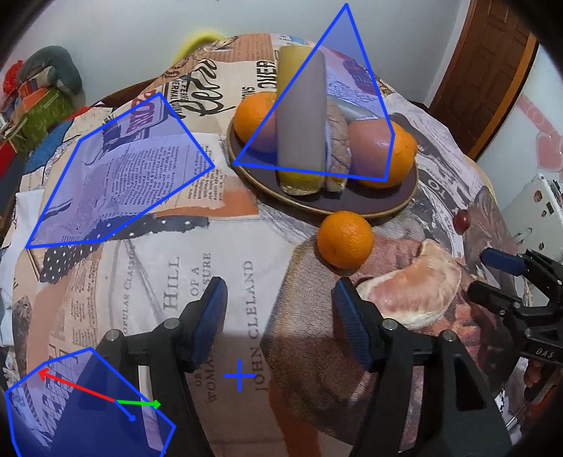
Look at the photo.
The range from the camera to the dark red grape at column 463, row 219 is 15.9 cm.
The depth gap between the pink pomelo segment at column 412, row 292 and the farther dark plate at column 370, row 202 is 6.3 cm.
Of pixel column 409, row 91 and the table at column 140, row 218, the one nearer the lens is the table at column 140, row 218.
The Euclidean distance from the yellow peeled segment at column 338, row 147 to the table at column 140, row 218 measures 15.3 cm.
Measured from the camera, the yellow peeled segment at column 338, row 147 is 14.5 cm away.
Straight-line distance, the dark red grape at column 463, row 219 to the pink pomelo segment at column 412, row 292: 12.6 cm.
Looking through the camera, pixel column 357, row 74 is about 41.1 cm away.
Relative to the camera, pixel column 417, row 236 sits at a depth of 15.5 cm.
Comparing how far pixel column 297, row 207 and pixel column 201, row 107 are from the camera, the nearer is pixel column 297, row 207.
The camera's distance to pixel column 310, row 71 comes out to 12.0 cm.
